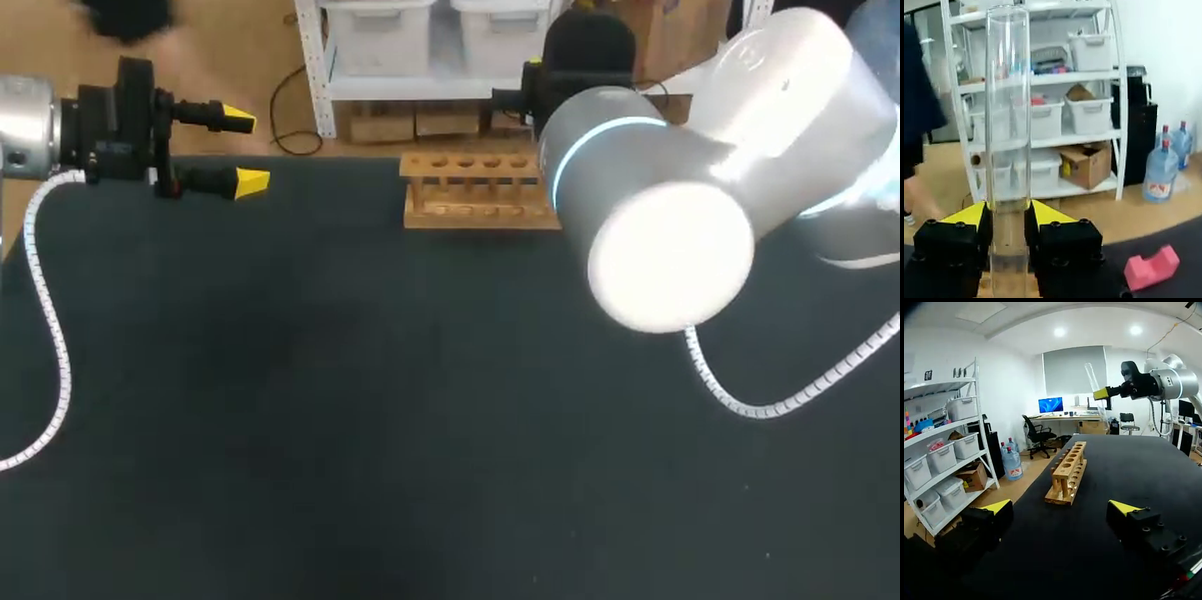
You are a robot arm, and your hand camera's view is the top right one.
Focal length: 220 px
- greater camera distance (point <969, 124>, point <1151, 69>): Point <1151, 69>.
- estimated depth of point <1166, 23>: 1.6 metres.
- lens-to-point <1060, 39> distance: 1.7 metres.
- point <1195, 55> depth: 1.8 metres.
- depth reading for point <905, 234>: 1.3 metres.
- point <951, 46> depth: 1.2 metres.
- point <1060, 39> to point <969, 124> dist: 1.0 metres.
